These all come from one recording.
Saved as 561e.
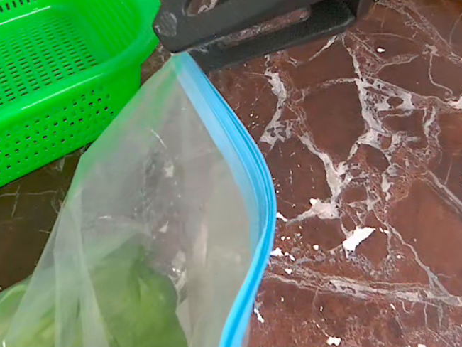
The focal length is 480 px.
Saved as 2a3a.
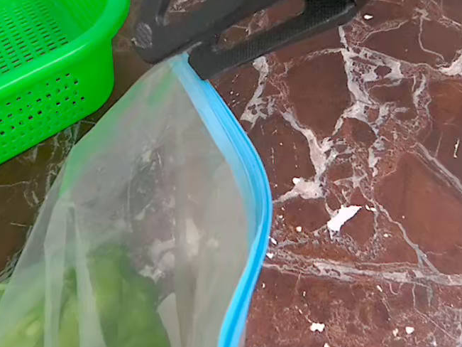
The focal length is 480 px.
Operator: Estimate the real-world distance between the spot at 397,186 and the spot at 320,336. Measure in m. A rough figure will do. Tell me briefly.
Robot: I get 0.12 m.
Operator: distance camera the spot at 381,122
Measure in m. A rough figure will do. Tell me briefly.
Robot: I'd estimate 0.38 m.
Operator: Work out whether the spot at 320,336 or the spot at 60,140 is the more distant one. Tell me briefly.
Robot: The more distant is the spot at 60,140.
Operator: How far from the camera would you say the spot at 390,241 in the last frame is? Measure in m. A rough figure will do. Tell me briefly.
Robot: That's 0.33 m.
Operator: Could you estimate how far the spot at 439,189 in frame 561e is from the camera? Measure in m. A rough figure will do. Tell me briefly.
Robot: Around 0.38 m.
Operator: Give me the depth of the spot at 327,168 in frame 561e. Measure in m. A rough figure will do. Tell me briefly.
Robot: About 0.40 m from the camera.
